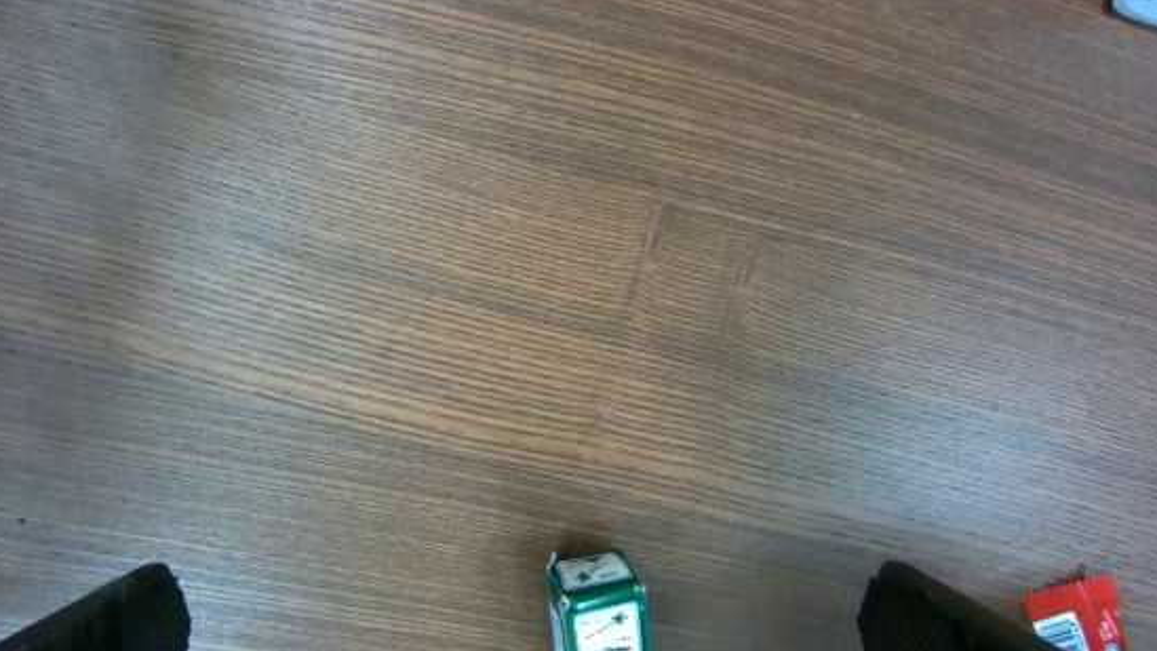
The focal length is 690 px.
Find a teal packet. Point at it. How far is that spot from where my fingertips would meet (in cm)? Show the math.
Where the fingertips would meet: pixel (521, 602), depth: about 9.5 cm
Teal packet: pixel (599, 597), depth: about 22.2 cm
Forward = object depth - fingertip depth = 22.2 - 9.5 = 12.7 cm
Right of the fingertips: about 2.4 cm
Down from the fingertips: about 4.3 cm
Straight-line distance = sqrt(forward^2 + right^2 + down^2) = sqrt(12.7^2 + 2.4^2 + 4.3^2) = 13.6 cm
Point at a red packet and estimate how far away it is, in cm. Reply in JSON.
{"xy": [1077, 607], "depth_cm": 27.2}
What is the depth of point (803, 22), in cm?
23.5
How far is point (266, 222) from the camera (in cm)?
22.4
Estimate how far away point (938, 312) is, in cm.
25.2
